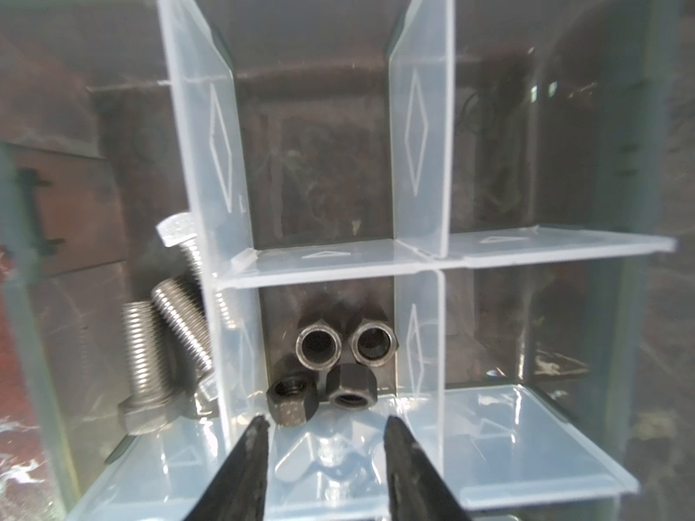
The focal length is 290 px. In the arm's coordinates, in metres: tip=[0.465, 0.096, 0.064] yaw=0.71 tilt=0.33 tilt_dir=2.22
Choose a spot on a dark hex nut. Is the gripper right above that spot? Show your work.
Dark hex nut: at (352, 380)
Where the gripper would land: (325, 370)
Error right in the image ≈ 0.011 m
Error up in the image ≈ -0.001 m
Image right, in the arm's axes = (cos(yaw), sin(yaw)) = (cos(0.71), sin(0.71)) = (0.758, 0.652)
Image up, in the arm's axes = (-sin(yaw), cos(yaw)) = (-0.652, 0.758)
Move = error right × image right + error up × image up = 0.011 × (0.758, 0.652) + (-0.001) × (-0.652, 0.758) = (0.009, 0.006) m
Target = tip + move = (0.465, 0.096) + (0.009, 0.006) = (0.474, 0.102) m
Length of the move = √(0.009² + 0.006²) = 0.011 m
Lined up (within 0.02 m)? 0.011 < 0.02, so yes
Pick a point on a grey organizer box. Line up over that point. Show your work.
Grey organizer box: at (523, 458)
Where the gripper would land: (325, 370)
Error right in the image ≈ 0.071 m
Error up in the image ≈ -0.016 m
Image right, in the arm's axes = (cos(yaw), sin(yaw)) = (cos(0.71), sin(0.71)) = (0.758, 0.652)
Image up, in the arm's axes = (-sin(yaw), cos(yaw)) = (-0.652, 0.758)
Move = error right × image right + error up × image up = 0.071 × (0.758, 0.652) + (-0.016) × (-0.652, 0.758) = (0.064, 0.034) m
Target = tip + move = (0.465, 0.096) + (0.064, 0.034) = (0.529, 0.130) m
Length of the move = √(0.064² + 0.034²) = 0.072 m
Already lined up (within 0.02 m)? 0.072 ≥ 0.02, so no
